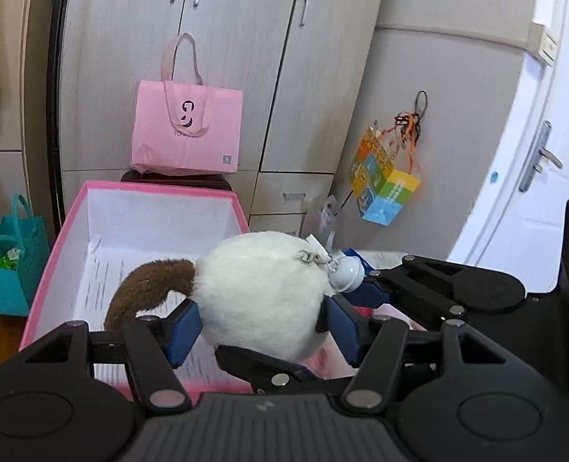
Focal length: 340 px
The estimated depth of the spot at pixel column 260, row 343 from the camera is 5.4 inches.
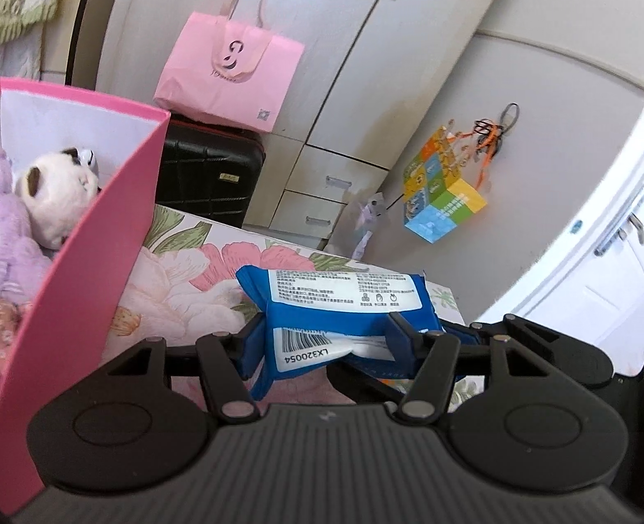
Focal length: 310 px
The estimated depth of the spot at pixel column 87, row 368 from the camera is 5.1 inches.
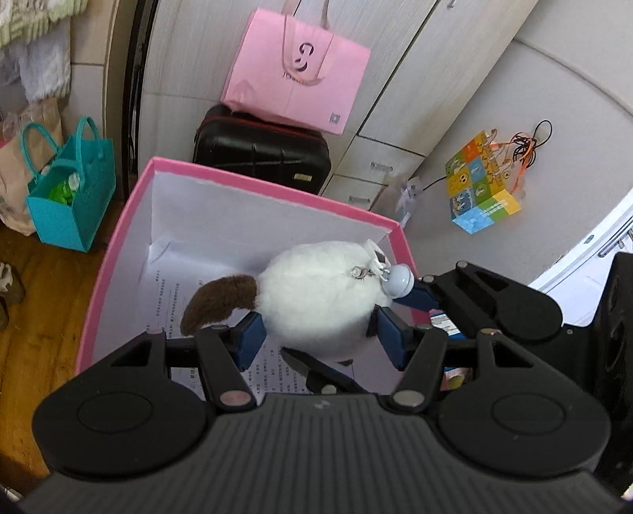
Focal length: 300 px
The estimated depth of the spot at pixel column 452, row 209 from the camera is 32.3 inches.
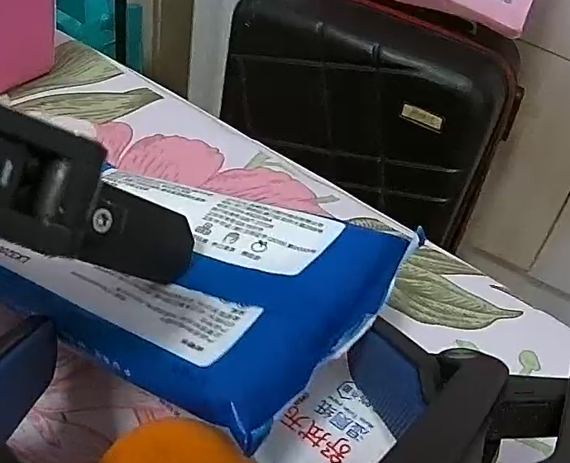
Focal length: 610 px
The estimated depth of the spot at pixel column 286, row 242 from the camera is 6.6 inches.
